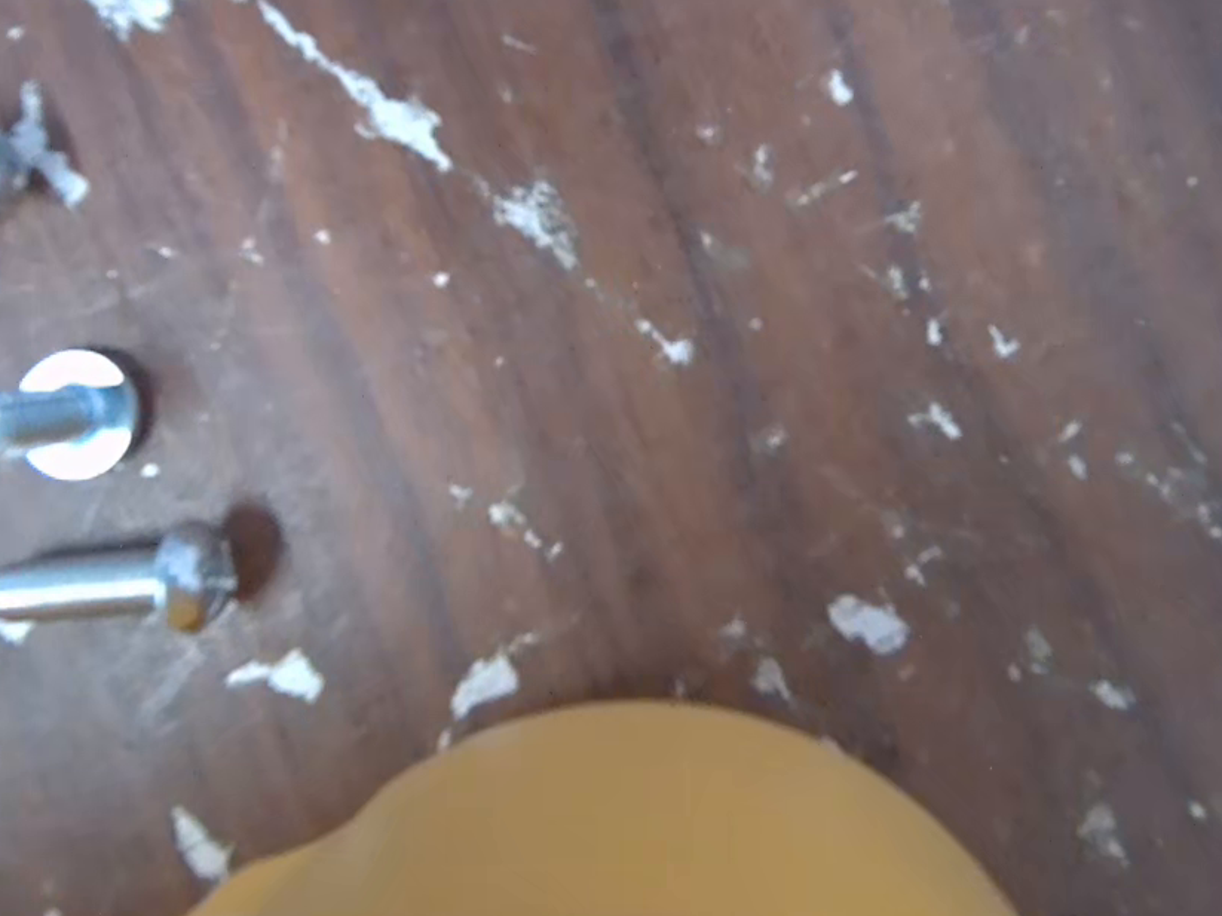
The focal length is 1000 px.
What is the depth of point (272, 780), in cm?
10.0
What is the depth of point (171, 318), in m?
0.10
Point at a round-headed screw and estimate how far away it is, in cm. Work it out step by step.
Pixel: (72, 419)
Endpoints: (25, 376), (76, 479)
Size in pixels = √((76 - 25)² + (479 - 376)²) = 115 px
Physical size ≈ 1.1 cm
Distance from the camera = focal length × physical size / size in pixels = 1000 × 1.1 / 115 = 9.6 cm
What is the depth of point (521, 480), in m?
0.10
